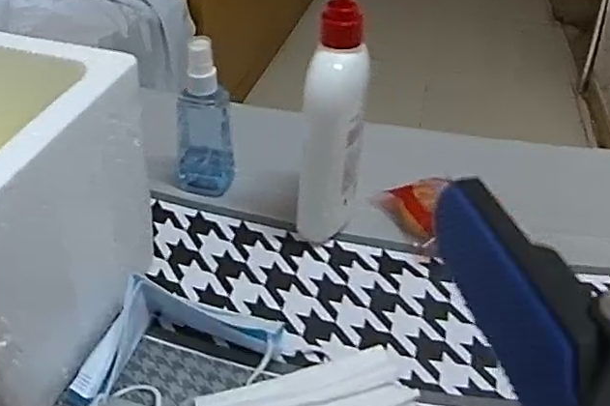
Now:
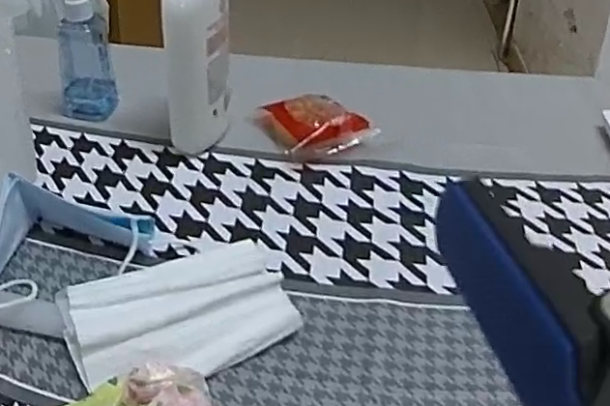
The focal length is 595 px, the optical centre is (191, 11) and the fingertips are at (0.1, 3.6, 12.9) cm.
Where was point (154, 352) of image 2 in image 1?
out of view
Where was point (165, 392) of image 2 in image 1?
out of view
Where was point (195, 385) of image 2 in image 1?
out of view
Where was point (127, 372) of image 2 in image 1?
out of view
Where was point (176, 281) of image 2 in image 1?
[309, 395]
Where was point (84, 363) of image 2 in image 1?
out of view
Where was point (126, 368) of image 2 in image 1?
out of view
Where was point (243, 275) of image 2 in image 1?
[375, 386]
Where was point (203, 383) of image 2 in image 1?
out of view
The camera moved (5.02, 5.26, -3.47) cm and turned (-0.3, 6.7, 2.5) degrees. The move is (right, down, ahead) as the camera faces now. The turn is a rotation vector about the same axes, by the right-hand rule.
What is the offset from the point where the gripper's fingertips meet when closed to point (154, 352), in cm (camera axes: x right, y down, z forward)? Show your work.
Same point in image 1: out of view, so can't triangulate
Depth by eye ~ 26.2 cm
Right of the camera ~ -1.9 cm
Down from the camera ~ 17.1 cm
Offset = (right, down, depth) - fingertips = (-1.9, 17.1, 26.2) - (0.1, 3.6, 12.9) = (-2.0, 13.5, 13.3) cm
Is that point where the fingertips would close? no
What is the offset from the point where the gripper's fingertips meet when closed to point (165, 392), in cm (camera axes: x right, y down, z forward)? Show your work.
Same point in image 1: out of view, so can't triangulate
Depth by eye ~ 22.4 cm
Right of the camera ~ -1.1 cm
Down from the camera ~ 16.9 cm
Offset = (right, down, depth) - fingertips = (-1.1, 16.9, 22.4) - (0.1, 3.6, 12.9) = (-1.2, 13.3, 9.5) cm
Is that point where the fingertips would close? no
